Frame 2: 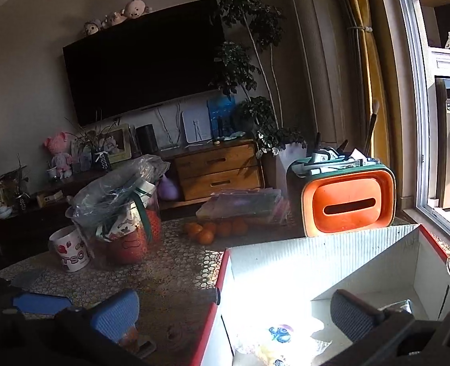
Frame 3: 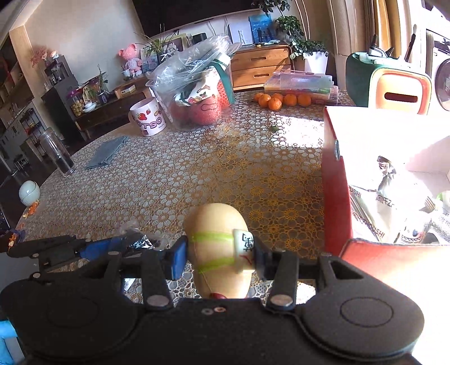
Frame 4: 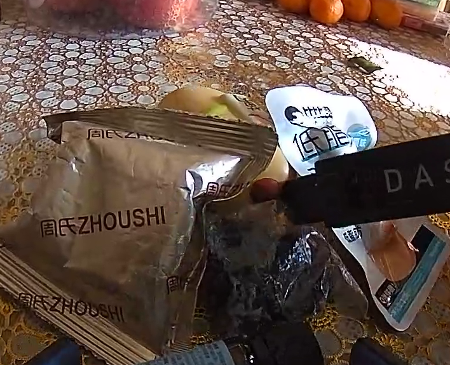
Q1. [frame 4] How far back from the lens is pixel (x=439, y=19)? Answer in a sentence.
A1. Along the camera's viewing axis, pixel (x=439, y=19) is 0.51 m out.

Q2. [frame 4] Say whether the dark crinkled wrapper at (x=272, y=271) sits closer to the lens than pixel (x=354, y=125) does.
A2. yes

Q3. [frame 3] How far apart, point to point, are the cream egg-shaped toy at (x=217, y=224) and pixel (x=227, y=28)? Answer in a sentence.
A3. Measured in 3D, the distance from the cream egg-shaped toy at (x=217, y=224) to pixel (x=227, y=28) is 2.04 m.

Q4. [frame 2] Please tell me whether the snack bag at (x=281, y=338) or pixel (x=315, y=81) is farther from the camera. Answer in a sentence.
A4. Between the snack bag at (x=281, y=338) and pixel (x=315, y=81), the greater distance from the camera belongs to pixel (x=315, y=81).

